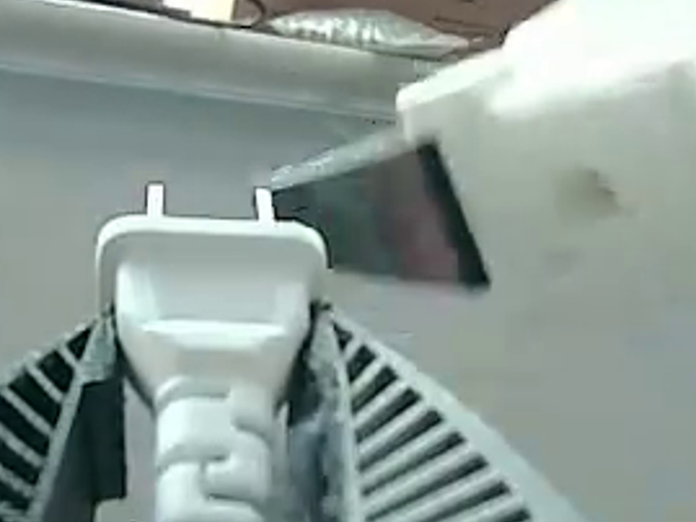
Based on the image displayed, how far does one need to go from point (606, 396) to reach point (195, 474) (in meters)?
0.60

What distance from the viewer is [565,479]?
2.252 ft

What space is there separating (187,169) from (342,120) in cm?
8.0

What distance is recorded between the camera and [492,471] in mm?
105

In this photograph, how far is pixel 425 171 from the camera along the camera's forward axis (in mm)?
211

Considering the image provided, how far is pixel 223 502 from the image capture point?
11.5cm

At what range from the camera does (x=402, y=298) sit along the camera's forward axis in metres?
0.59

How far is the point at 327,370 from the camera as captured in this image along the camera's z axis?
4.86 inches

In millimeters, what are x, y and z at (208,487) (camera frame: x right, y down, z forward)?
(-14, 22, 116)

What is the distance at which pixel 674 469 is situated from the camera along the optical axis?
2.417ft

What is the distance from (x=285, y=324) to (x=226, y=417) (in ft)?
0.05

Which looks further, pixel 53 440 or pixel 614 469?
pixel 614 469

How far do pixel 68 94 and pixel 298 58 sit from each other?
0.10m

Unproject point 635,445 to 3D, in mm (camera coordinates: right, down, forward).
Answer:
(164, 106, 713)

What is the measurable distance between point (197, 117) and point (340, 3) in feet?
0.38

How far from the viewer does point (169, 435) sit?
0.12 metres

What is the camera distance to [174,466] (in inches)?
4.64

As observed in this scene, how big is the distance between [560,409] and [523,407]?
0.088 ft

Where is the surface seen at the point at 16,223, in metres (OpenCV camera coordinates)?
(-0.134, -0.015, 0.463)
